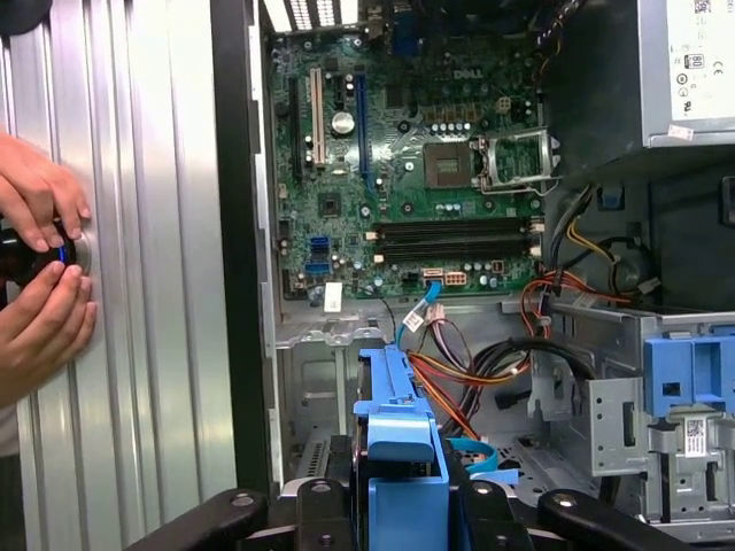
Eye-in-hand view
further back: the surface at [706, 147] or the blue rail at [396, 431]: The surface at [706, 147].
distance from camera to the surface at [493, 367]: 388 millimeters.
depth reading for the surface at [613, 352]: 310 millimeters.
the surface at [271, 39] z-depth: 411 millimeters.
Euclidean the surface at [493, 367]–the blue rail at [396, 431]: 289 millimeters.
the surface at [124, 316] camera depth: 440 millimeters.
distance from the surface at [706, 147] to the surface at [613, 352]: 144 millimeters.
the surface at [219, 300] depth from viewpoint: 440 millimeters.
